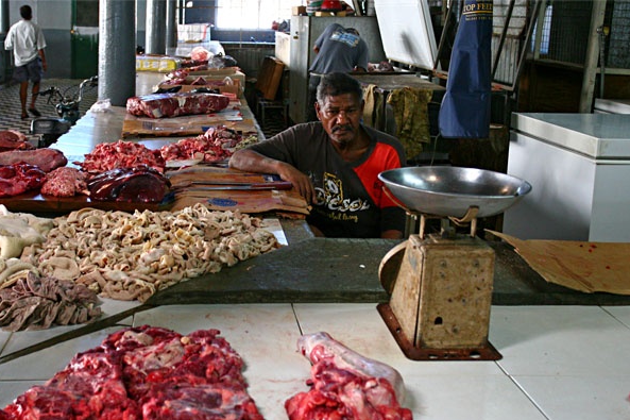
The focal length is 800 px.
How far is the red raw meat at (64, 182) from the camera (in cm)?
403.9
